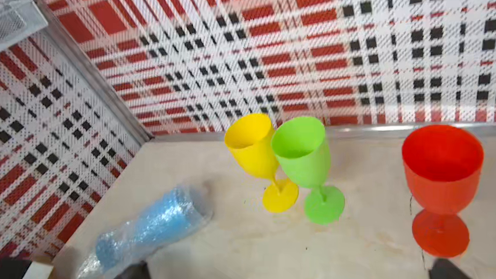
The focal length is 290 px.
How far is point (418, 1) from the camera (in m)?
0.472
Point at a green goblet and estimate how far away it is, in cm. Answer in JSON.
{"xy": [297, 142], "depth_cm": 46.1}
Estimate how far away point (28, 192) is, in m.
0.658
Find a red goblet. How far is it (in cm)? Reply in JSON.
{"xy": [443, 154], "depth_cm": 35.3}
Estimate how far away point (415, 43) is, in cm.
52.1
